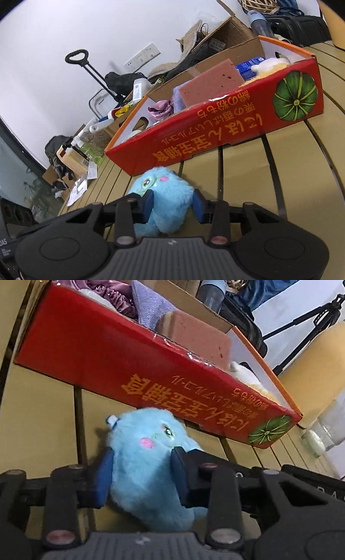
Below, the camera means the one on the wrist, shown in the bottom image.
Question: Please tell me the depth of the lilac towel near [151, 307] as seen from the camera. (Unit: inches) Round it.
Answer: Roughly 11 inches

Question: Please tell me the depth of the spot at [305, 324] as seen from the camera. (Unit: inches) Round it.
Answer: Roughly 50 inches

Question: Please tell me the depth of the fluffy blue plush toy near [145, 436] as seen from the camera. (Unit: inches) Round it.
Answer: Roughly 6 inches

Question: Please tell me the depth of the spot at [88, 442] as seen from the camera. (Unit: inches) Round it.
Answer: Roughly 7 inches

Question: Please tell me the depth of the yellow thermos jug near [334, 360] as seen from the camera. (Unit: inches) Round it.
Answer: Roughly 21 inches

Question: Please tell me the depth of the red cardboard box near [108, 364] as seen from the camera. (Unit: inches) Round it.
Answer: Roughly 8 inches

